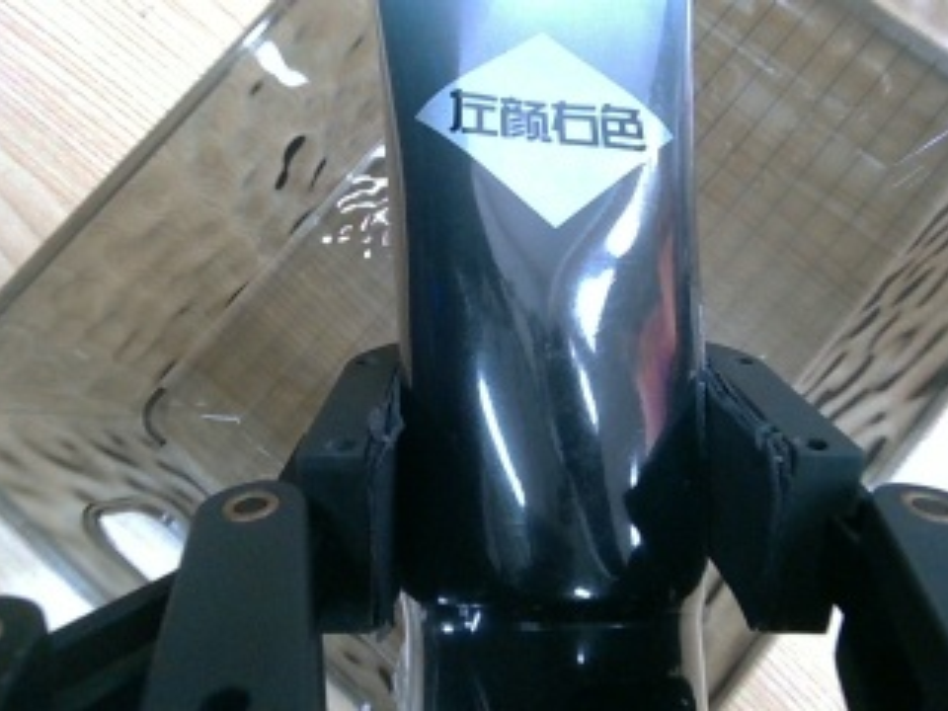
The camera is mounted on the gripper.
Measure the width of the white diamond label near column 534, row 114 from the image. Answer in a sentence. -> From the image, the width of the white diamond label near column 534, row 114 is estimated at 0.8 in.
